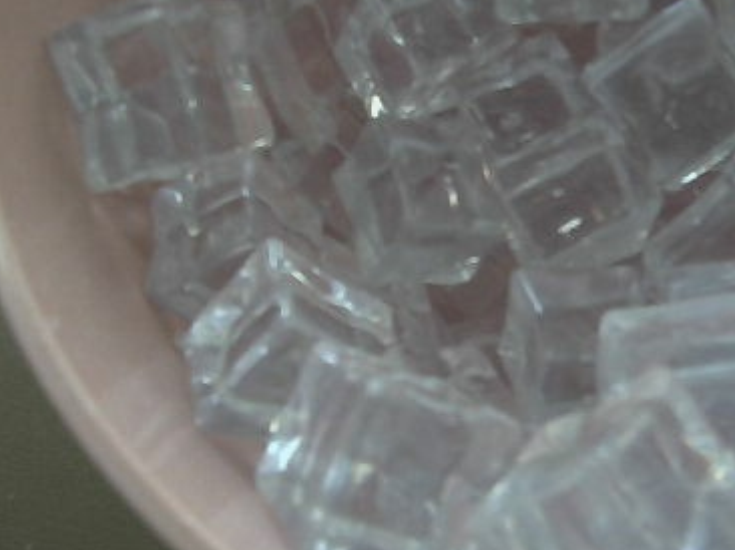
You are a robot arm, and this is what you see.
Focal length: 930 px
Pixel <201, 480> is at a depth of 0.109 m.
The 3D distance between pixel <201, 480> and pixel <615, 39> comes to 0.105 m.
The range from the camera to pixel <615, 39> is 0.162 m.
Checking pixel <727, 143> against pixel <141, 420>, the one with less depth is pixel <141, 420>.
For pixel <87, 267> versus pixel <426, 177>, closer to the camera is pixel <87, 267>.
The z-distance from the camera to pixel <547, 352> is 0.139 m.
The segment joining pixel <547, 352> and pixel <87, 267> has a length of 0.066 m.
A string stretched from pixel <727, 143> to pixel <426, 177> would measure 0.052 m.
